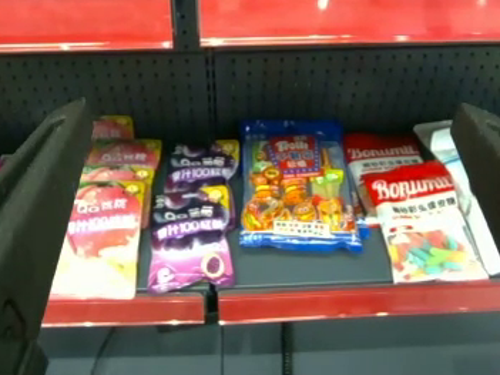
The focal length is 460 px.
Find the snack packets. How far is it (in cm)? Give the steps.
Position in the image: (292, 184)
Opposite edges: (244, 185), (350, 186)
Size in the image = √((350 − 244)² + (186 − 185)²) = 106 px
Physical size ≈ 15.2 cm
Distance = focal length × physical size ÷ size in the image = 460 × 15.2 ÷ 106 = 66.0 cm
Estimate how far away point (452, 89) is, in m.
0.75
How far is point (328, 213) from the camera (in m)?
0.63
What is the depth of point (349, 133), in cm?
79.4
